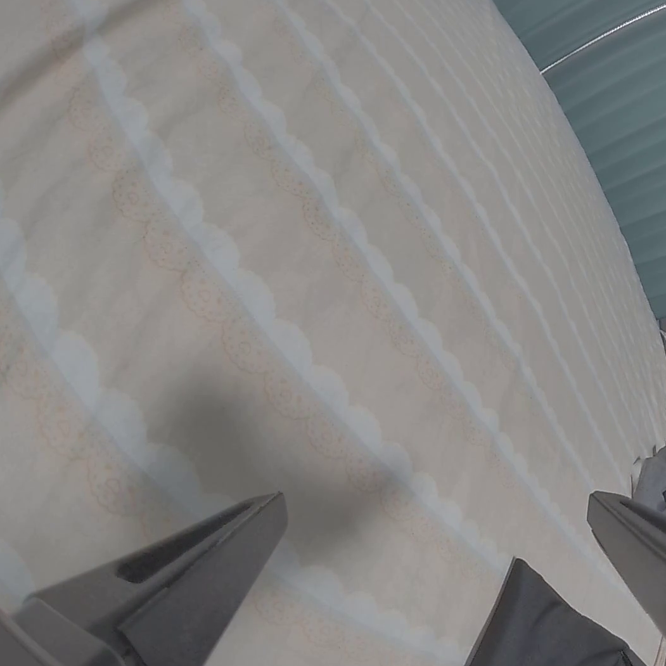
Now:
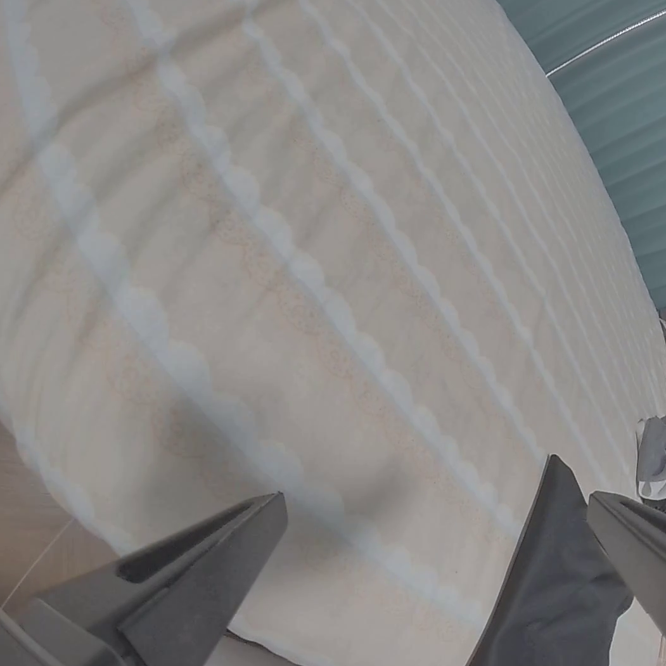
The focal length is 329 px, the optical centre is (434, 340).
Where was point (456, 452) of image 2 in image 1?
[373, 605]
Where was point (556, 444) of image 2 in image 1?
[526, 540]
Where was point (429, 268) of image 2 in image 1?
[334, 366]
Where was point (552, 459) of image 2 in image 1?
[518, 563]
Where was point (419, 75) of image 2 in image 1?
[355, 74]
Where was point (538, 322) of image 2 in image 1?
[510, 393]
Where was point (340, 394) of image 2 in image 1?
hidden
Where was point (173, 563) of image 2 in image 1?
on the gripper
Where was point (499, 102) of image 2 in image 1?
[474, 103]
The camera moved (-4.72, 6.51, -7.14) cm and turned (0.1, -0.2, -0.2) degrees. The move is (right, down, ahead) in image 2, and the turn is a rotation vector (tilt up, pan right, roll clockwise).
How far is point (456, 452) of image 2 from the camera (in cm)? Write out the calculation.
Same point in image 1: (373, 605)
Lens distortion: too large to triangulate
Depth by eye ≈ 21.5 cm
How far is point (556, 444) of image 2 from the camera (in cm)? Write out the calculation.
Same point in image 1: (526, 540)
Lens distortion: too large to triangulate
Depth by eye ≈ 32.2 cm
